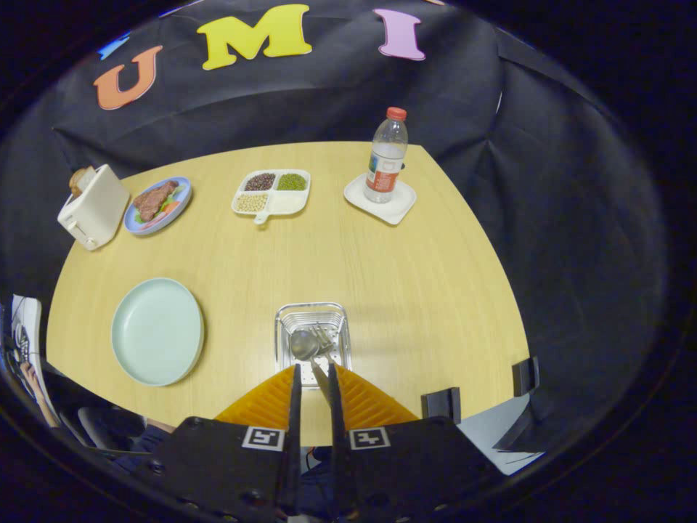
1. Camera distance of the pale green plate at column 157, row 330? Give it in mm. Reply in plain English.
Estimated at 275 millimeters.
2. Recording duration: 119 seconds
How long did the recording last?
The recording lasted 119 seconds.
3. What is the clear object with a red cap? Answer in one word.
Bottle
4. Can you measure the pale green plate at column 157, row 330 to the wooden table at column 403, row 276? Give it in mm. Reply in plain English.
435 millimeters or so.
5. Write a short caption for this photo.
Gripper above a table set with food and dishes
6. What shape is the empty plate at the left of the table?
The empty plate is round.
